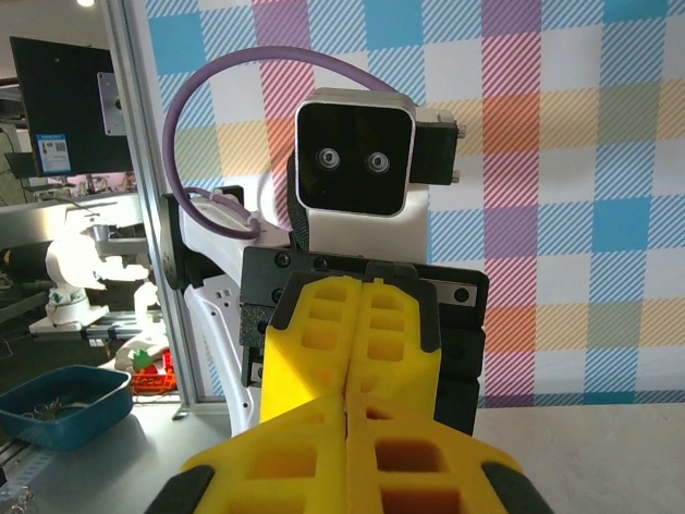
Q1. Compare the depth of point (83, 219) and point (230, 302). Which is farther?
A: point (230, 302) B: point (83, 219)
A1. B

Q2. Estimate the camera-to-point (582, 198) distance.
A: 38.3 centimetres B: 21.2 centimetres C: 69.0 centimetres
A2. C

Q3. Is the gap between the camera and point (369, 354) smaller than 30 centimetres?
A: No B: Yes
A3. B

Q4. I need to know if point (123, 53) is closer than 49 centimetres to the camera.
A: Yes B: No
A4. B

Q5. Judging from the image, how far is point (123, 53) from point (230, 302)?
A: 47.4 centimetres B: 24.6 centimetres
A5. A

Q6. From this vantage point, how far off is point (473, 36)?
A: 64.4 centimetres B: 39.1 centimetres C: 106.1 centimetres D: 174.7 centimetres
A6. A

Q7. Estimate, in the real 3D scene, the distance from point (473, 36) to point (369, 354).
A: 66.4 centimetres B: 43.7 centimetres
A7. A

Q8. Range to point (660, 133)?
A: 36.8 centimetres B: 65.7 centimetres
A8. B

